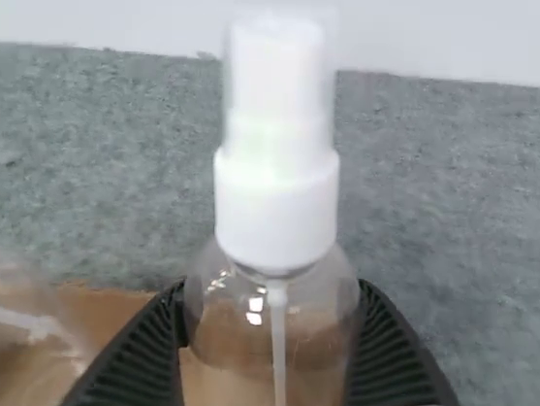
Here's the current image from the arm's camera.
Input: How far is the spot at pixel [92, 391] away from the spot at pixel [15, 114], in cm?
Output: 28.0 centimetres
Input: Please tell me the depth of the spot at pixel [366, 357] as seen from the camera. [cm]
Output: 9.9 centimetres
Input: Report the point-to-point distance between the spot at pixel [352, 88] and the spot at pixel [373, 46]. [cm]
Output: 5.0 centimetres
